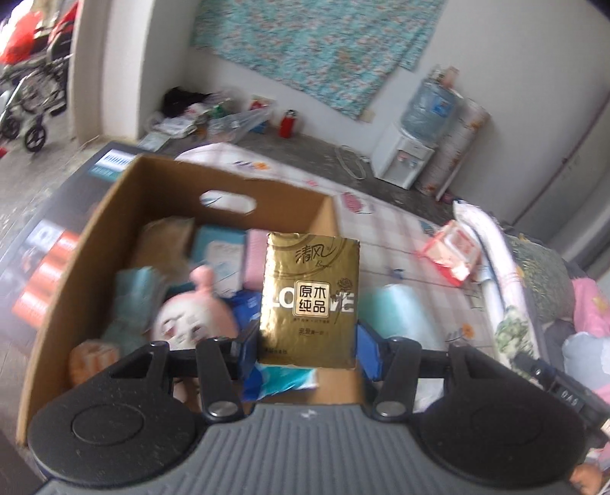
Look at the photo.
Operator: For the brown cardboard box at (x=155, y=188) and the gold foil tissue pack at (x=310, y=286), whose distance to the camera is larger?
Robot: That would be the brown cardboard box.
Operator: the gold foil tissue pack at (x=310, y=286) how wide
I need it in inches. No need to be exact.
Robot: Somewhere near 2 inches.
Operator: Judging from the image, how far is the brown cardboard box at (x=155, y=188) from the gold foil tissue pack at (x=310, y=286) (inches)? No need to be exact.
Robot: I'd say 13 inches.
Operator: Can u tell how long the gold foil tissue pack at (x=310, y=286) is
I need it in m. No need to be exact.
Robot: That's around 0.06 meters.
